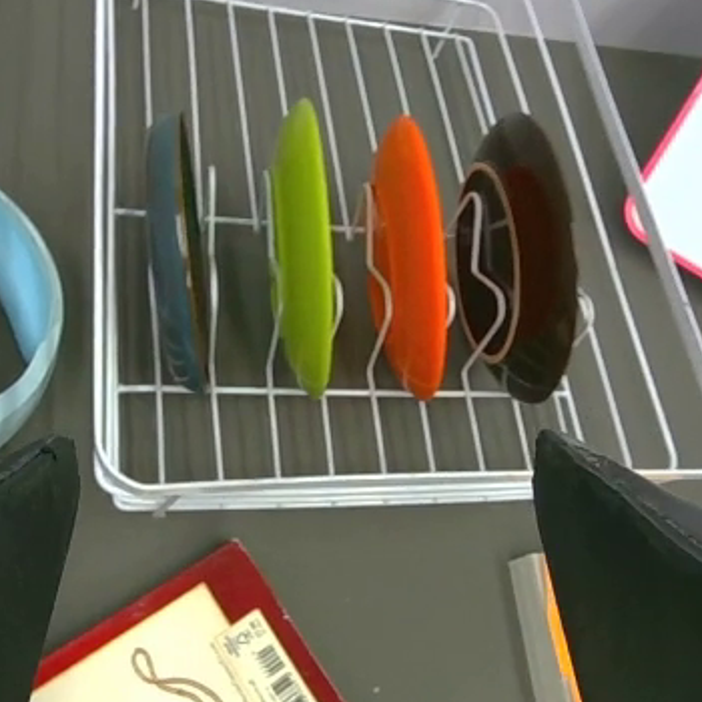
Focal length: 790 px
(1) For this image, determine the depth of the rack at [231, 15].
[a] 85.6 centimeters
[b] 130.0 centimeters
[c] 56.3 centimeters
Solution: c
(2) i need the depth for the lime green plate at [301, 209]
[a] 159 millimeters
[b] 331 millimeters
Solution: b
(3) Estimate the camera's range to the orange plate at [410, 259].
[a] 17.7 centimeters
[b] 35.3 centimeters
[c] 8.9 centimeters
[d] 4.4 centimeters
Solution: b
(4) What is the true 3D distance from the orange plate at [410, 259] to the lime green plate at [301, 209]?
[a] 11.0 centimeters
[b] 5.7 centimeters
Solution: b
